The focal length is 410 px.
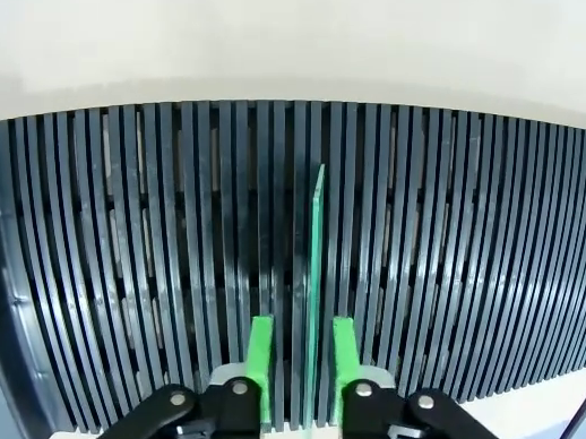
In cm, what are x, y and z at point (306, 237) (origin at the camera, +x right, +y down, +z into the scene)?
(0.6, 0.8, 18.4)

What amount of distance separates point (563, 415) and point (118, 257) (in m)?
0.401

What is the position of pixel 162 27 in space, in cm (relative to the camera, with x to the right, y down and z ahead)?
(-6.1, -9.1, 16.9)

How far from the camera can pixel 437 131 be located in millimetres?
179

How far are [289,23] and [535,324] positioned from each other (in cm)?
23.0

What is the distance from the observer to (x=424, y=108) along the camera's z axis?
17.9cm

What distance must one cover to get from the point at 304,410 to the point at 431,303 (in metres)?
0.092

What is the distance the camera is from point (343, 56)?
18.5cm

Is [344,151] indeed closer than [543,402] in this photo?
Yes

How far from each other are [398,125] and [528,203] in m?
0.090

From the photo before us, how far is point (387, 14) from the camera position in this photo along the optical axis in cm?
18.2

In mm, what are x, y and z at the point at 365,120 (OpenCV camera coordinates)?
(32, -44, 173)

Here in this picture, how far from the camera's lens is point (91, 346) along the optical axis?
0.590ft

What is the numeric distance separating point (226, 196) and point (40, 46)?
12.4 centimetres

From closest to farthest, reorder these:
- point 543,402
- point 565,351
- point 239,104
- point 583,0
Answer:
point 239,104 < point 583,0 < point 565,351 < point 543,402

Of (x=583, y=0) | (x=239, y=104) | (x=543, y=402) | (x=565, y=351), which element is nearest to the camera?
(x=239, y=104)

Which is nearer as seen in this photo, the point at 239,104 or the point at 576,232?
the point at 239,104

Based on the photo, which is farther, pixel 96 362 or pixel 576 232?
pixel 576 232

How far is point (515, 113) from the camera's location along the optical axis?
0.679ft

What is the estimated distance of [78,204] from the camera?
166 mm

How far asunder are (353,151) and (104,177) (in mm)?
110

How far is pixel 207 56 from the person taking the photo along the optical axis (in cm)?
17.6

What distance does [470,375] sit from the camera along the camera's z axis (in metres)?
0.224
